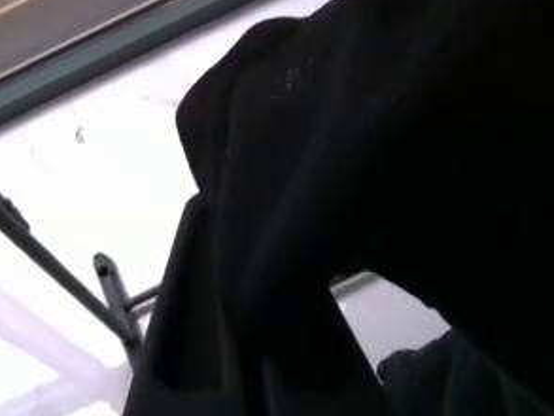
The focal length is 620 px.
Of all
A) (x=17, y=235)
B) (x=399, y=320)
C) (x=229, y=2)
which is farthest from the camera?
(x=229, y=2)

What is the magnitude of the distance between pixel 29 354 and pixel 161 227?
0.35m

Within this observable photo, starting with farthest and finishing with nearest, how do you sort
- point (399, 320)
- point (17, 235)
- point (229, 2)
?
point (229, 2) > point (399, 320) > point (17, 235)

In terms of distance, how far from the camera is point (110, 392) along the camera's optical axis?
3.471 feet

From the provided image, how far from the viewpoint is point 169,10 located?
4.536 ft

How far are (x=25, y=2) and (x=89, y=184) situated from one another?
42.5 centimetres

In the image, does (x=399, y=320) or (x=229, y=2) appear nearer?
(x=399, y=320)

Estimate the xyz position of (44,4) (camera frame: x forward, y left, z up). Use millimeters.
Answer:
(1288, 507, 445)

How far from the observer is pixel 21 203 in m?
1.23

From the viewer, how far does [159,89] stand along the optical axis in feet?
4.37

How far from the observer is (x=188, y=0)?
1.39 m

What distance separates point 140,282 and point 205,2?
2.155ft

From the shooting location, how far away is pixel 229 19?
1407 mm

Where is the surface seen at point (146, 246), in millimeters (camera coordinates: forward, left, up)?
(1165, 252, -76)

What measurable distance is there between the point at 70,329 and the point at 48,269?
1.244 feet

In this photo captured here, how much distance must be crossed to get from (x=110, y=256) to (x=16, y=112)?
1.445ft

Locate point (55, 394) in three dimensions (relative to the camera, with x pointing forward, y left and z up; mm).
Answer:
(1065, 400, -339)

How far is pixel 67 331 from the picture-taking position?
1116mm

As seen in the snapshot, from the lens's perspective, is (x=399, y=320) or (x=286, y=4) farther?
(x=286, y=4)

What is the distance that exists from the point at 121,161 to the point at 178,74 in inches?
9.51

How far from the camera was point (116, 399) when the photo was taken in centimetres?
104.0

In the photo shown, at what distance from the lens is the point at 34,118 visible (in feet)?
4.35

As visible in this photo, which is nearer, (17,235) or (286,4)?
(17,235)
